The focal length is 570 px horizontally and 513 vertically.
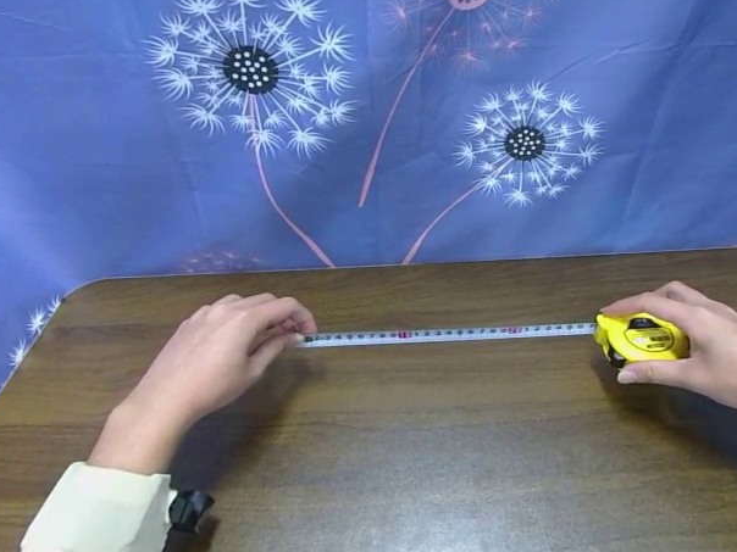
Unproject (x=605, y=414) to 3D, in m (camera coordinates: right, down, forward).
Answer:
(0.217, 0.139, 0.514)

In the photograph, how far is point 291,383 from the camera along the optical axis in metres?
0.581

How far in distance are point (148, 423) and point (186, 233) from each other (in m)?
0.314

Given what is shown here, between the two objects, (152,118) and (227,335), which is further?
(152,118)

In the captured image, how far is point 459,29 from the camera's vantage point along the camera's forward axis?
46.3 cm

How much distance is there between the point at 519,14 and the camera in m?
0.457

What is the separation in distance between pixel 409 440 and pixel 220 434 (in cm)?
17.3

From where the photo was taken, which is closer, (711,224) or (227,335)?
(227,335)

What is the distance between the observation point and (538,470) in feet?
1.585

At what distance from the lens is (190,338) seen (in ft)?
1.504

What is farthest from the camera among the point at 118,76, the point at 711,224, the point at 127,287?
the point at 127,287

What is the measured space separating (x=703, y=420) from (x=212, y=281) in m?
0.563

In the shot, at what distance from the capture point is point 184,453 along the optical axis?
0.539 meters

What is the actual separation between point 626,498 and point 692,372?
0.427 feet

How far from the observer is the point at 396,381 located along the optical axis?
1.881ft

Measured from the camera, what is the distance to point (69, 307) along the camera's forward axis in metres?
0.722

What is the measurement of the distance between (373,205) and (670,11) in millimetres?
352

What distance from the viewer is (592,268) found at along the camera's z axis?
0.666 m

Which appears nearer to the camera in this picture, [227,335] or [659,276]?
[227,335]

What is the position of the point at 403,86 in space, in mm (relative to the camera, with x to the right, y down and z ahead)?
(32, -192, 500)

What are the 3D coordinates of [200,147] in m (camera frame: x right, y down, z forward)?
(-0.168, -0.145, 0.577)

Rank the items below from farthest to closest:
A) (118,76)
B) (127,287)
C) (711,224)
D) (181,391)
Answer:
(127,287) → (711,224) → (118,76) → (181,391)

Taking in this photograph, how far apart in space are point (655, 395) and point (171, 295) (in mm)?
552
